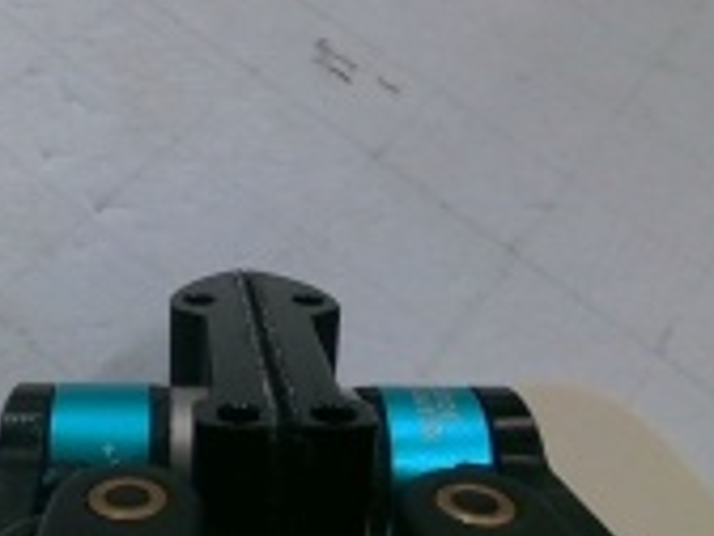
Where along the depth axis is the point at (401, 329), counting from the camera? 12.7 cm.
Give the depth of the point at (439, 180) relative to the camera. 14.5 cm.
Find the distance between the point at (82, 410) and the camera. 7.6 cm.
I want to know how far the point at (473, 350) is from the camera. 12.9 cm.
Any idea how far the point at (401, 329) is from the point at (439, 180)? 2.8 cm.
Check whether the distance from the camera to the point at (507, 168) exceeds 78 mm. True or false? True.
